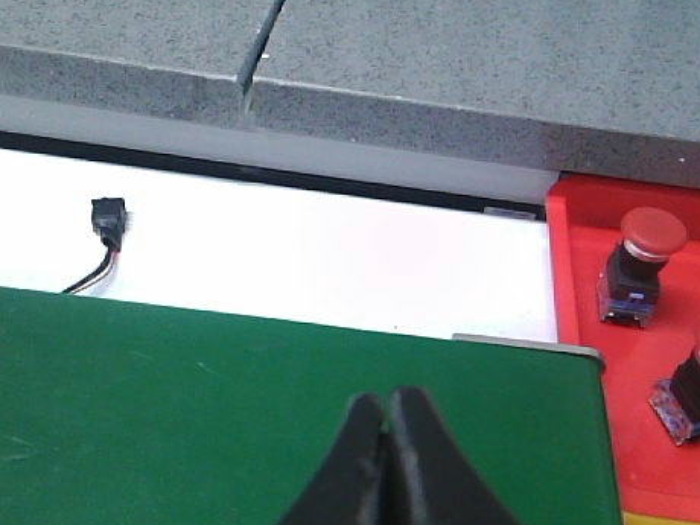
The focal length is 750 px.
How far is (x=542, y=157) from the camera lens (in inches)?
19.49

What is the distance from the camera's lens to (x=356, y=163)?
0.55 m

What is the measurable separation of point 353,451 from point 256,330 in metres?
0.29

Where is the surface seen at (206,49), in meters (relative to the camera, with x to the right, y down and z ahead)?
(-0.096, -0.142, 0.503)

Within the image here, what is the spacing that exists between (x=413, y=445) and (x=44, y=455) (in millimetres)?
279

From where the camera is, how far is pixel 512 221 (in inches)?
21.49

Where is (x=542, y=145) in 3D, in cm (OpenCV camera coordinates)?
(12.7, -7.7, 48.8)

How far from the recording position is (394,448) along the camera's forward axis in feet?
0.31

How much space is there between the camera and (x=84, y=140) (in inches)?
22.25

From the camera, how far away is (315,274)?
50.0cm

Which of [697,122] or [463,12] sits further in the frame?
[463,12]

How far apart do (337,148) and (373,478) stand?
46.1cm

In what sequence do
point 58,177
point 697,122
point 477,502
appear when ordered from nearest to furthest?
point 477,502
point 697,122
point 58,177

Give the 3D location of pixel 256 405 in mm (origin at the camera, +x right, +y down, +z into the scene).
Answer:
(-43, 66, 351)

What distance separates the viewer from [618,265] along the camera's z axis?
1.502 ft

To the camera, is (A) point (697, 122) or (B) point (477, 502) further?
(A) point (697, 122)

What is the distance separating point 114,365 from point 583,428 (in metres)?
0.22

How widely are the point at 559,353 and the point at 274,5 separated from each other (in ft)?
1.10

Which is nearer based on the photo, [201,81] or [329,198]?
[201,81]

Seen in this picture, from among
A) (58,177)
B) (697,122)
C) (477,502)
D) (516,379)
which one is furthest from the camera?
(58,177)

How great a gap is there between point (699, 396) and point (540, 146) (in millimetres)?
184

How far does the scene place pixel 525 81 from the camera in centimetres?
50.3

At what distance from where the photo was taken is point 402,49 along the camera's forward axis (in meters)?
0.52
